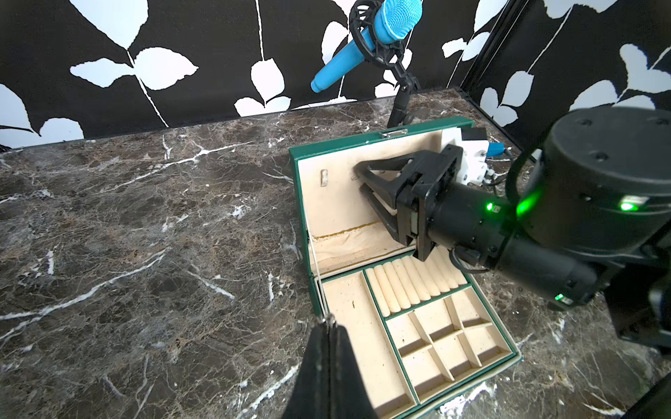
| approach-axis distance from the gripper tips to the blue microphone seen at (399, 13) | 29.7 centimetres |
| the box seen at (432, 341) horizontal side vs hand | right |
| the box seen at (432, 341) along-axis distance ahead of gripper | 13.2 centimetres |
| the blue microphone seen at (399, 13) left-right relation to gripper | right |
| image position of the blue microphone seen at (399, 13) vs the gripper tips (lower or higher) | higher |
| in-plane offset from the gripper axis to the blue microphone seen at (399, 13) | right 8.8 centimetres, up 15.4 centimetres |
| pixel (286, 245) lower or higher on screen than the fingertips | higher |
